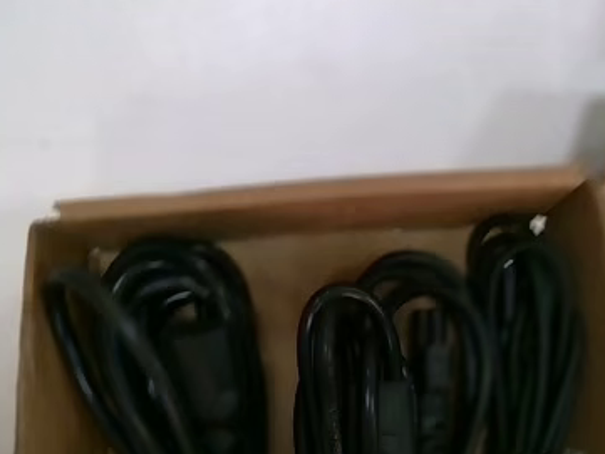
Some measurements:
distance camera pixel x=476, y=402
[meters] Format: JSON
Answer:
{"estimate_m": 0.218}
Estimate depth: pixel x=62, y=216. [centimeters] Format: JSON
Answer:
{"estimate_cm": 21.7}
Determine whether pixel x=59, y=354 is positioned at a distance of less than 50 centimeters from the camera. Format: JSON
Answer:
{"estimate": true}
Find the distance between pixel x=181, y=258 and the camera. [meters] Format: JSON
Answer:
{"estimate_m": 0.225}
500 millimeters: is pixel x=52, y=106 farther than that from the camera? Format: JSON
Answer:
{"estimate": false}
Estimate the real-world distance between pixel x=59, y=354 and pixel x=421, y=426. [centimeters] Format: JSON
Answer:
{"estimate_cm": 12.3}
